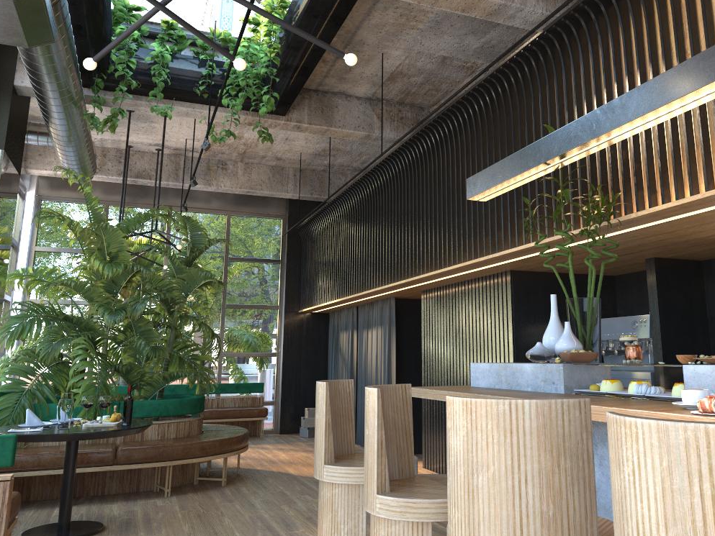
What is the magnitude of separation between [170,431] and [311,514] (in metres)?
2.02

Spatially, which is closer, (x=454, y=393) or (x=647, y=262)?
(x=454, y=393)

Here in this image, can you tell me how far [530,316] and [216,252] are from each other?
686 cm

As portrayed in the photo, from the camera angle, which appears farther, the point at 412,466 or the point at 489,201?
the point at 489,201

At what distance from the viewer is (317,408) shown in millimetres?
3432

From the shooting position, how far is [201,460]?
6.42 m

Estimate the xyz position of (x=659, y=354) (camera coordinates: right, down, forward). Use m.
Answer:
(2.40, 0.69, 4.96)

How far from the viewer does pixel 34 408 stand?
634cm

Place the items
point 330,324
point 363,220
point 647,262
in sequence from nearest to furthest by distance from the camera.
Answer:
point 647,262 < point 363,220 < point 330,324

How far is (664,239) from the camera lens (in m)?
4.24

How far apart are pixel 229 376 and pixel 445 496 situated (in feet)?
29.8

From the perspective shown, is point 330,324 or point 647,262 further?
point 330,324

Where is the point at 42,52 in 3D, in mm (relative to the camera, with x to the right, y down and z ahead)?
(-2376, -1632, 4975)

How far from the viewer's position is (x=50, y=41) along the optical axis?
4.55 meters

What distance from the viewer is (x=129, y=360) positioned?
721 centimetres

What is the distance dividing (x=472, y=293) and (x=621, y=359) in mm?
1590

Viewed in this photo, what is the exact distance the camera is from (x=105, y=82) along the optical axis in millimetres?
6774

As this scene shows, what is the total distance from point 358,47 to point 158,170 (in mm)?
4935

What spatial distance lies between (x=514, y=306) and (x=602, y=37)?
8.69ft

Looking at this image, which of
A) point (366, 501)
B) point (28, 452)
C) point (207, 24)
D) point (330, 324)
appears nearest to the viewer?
point (366, 501)

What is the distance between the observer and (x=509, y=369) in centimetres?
377

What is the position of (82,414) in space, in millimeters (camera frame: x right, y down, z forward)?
(-2418, 1288, 6062)

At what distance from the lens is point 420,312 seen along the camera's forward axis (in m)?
8.81
